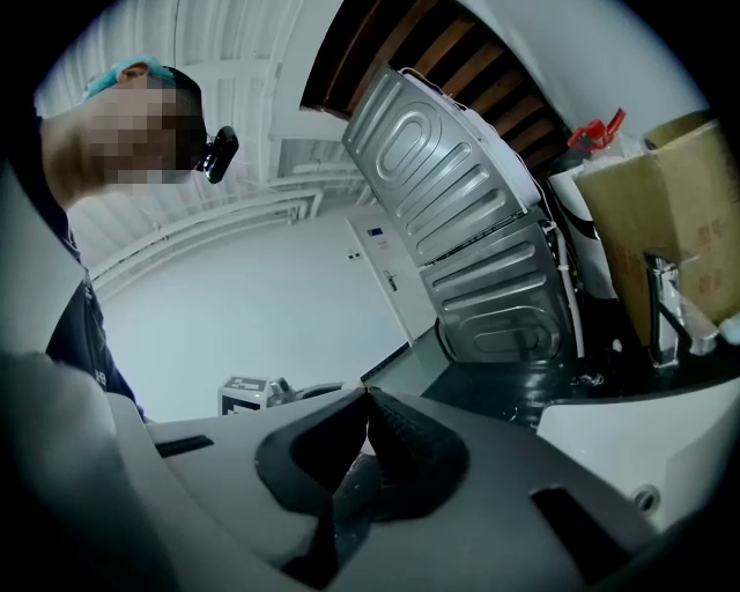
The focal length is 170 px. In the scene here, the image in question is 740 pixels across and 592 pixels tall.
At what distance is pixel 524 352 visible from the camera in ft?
1.659

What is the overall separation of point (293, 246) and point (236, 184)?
963 millimetres

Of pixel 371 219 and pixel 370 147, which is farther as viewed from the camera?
pixel 371 219

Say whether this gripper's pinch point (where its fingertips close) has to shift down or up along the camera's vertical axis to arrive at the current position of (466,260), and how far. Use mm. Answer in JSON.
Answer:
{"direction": "up", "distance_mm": 191}

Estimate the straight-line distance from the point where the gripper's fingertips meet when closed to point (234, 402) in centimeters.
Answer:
17.1

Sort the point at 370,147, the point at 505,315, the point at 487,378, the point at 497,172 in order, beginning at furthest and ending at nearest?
the point at 370,147, the point at 505,315, the point at 497,172, the point at 487,378

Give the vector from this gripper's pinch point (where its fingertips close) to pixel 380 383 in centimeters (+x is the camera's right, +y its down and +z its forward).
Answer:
(13.6, 90.1, 175.2)

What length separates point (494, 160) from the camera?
372 mm

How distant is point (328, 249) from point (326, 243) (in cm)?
8.9

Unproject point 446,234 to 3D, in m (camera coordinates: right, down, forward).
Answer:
(0.285, -0.240, 0.592)

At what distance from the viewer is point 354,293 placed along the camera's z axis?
224.8 centimetres

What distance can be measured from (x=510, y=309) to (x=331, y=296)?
1.854 metres

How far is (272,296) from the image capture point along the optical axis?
1777 mm

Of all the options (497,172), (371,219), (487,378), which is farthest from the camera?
(371,219)

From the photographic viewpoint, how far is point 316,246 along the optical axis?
214.3 cm

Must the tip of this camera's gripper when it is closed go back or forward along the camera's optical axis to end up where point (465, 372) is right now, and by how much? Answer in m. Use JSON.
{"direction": "forward", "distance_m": 0.297}

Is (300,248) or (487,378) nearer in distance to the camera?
(487,378)

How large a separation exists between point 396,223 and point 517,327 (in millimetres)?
648

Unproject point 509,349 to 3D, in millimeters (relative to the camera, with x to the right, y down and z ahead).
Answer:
(537, 195, 552)

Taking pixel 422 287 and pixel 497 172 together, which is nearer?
pixel 497 172

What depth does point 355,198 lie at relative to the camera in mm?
2646

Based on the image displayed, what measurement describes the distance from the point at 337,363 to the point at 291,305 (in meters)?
0.842

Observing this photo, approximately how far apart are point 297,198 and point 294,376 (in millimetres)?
2028

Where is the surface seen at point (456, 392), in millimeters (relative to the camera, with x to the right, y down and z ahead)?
(200, 217, 352)

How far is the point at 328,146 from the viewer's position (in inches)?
61.93

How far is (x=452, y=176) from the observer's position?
482mm

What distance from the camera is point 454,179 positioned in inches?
18.98
